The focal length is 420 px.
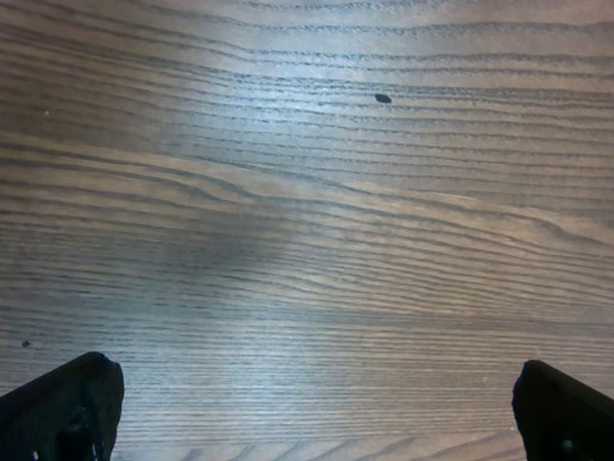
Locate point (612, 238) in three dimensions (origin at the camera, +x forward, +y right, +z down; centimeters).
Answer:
(27.1, 20.4, 0.6)

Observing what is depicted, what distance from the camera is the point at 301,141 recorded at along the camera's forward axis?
0.200m

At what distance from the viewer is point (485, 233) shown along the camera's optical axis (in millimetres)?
244

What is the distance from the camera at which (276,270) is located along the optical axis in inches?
8.54

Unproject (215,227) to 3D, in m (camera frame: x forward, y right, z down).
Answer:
(0.202, -0.044, -0.001)

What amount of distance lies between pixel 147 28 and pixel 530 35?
0.617ft

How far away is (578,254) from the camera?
26.8 cm

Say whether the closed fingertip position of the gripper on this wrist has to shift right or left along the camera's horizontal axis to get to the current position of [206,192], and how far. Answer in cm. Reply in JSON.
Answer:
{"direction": "left", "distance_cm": 4.8}

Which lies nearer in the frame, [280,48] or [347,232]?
[280,48]

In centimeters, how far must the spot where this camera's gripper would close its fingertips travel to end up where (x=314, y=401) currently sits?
16.8

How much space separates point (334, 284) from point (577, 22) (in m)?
0.193

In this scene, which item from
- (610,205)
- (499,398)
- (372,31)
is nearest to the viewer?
(372,31)

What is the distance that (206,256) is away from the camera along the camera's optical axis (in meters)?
0.205

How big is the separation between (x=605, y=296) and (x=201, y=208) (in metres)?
0.281

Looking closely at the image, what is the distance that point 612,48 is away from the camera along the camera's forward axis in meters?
0.228

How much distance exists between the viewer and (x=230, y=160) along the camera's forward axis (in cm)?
19.4

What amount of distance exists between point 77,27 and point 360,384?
0.232 m

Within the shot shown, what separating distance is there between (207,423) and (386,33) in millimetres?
226

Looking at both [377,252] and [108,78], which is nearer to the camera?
[108,78]

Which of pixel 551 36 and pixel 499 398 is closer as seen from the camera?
pixel 551 36

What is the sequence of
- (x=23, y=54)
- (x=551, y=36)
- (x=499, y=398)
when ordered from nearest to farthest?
1. (x=23, y=54)
2. (x=551, y=36)
3. (x=499, y=398)

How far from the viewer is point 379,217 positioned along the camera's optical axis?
8.76 inches

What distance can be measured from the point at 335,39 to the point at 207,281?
0.429 feet

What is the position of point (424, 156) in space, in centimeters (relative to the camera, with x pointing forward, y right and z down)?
(21.9, 6.2, -3.9)

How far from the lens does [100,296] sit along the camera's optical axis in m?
0.198

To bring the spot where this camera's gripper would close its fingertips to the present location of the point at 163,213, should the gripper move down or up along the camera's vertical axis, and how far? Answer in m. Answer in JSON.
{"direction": "up", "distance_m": 0.042}

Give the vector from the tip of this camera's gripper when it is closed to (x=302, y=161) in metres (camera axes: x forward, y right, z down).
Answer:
(0.108, -0.003, -0.067)
